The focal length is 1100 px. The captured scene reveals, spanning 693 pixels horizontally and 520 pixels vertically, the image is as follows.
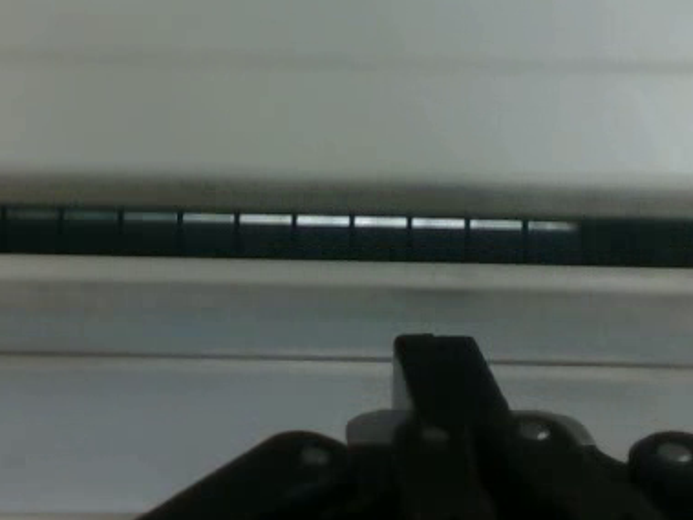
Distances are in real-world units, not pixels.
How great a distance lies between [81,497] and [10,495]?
3.0 cm

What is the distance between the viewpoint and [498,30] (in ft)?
0.644

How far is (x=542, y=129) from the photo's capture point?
19.4 centimetres

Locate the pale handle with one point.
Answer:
[223, 292]

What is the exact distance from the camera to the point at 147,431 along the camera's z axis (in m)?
0.482

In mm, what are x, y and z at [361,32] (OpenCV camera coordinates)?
(3, -40, 194)

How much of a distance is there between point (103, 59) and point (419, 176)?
0.059 m

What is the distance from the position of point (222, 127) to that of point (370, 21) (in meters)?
0.033

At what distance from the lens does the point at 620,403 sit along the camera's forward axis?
499 mm

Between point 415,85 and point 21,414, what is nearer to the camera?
point 415,85

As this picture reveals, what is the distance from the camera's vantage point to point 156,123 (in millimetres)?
189

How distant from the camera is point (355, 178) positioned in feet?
0.627

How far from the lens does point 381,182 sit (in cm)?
19.2

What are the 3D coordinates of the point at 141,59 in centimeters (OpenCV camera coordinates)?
(-3.6, -3.5, 19.0)

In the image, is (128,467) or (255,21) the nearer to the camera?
(255,21)

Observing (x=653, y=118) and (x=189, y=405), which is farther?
(x=189, y=405)

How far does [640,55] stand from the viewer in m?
0.198
